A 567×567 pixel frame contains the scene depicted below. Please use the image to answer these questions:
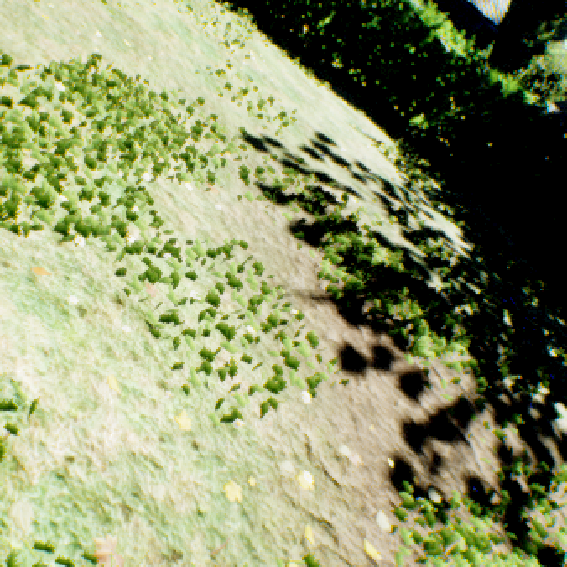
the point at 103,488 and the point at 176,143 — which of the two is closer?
the point at 103,488

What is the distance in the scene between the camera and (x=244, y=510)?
262 centimetres

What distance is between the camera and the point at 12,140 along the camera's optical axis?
10.7 ft

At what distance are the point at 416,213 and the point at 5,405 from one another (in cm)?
745

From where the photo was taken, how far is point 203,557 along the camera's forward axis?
2299 millimetres

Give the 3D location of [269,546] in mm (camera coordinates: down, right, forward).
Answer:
(1231, -88, 2573)

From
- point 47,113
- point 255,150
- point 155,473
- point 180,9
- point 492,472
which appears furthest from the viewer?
point 180,9

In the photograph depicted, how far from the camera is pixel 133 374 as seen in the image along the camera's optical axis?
2.71m

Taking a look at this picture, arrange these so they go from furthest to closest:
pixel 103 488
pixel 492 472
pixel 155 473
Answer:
pixel 492 472 → pixel 155 473 → pixel 103 488

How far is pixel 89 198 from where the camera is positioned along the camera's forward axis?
3.46 meters

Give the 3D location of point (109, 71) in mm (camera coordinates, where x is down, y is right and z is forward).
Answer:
(-2236, -1839, 5364)

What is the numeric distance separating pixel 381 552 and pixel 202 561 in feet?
3.83

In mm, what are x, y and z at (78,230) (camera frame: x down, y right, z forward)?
(-331, -1289, 3167)

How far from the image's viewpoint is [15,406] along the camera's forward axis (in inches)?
81.0

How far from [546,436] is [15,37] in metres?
6.36

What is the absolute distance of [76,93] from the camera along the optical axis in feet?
14.7

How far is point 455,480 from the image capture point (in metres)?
4.25

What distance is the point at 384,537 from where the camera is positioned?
314 cm

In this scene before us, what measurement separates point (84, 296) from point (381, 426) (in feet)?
7.74

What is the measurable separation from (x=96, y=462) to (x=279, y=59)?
991 cm

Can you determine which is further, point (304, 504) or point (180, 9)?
point (180, 9)

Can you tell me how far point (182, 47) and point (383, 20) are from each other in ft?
23.4

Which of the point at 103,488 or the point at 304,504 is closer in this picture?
the point at 103,488
